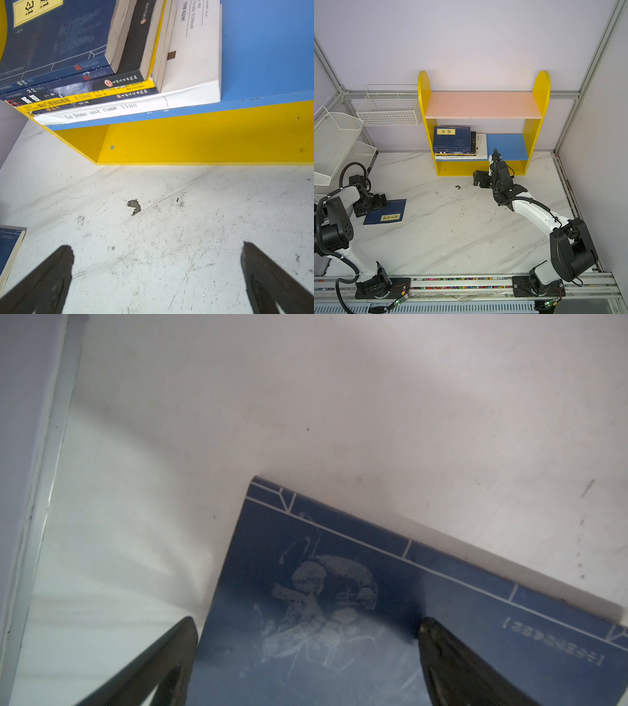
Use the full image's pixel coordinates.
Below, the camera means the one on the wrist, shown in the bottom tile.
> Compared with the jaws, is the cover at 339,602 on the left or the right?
right
